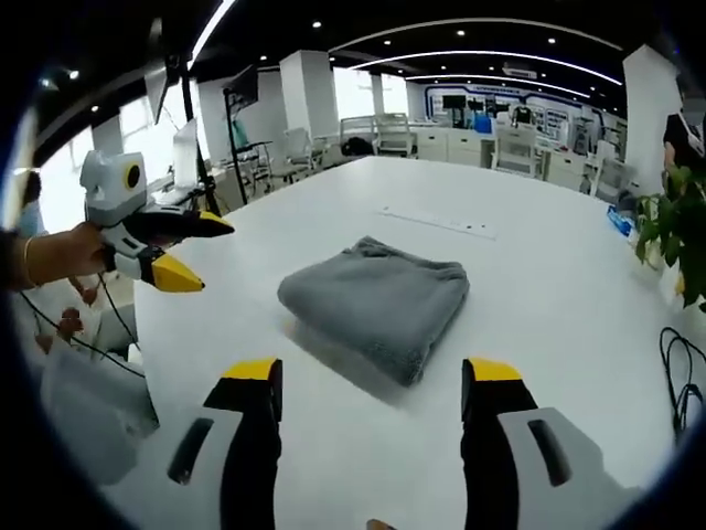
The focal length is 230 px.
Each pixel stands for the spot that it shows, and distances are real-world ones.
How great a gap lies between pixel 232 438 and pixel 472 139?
2866 mm

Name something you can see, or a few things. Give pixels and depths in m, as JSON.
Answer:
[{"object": "towel", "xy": [380, 298], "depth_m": 0.248}]

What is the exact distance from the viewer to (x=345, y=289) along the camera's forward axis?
0.261 m

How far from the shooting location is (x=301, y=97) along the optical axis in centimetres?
349.4

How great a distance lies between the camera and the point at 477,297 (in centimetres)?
28.4

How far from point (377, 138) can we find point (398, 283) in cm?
292.1

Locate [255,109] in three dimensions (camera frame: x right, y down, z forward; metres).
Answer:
(-2.304, -3.106, 3.777)

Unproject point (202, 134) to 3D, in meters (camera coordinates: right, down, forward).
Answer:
(-3.249, -2.473, 3.327)

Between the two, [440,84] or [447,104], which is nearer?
[447,104]

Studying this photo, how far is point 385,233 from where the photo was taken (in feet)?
1.485

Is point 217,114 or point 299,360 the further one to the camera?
point 217,114

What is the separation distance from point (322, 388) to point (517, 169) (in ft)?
8.889

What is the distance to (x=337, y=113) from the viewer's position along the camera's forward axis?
4146 millimetres

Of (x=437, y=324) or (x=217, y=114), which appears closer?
(x=437, y=324)

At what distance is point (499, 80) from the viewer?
4323 millimetres

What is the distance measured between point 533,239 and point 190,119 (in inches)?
45.04

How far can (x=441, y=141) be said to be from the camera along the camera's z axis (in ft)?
8.006

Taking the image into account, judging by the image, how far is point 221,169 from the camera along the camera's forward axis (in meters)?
2.084
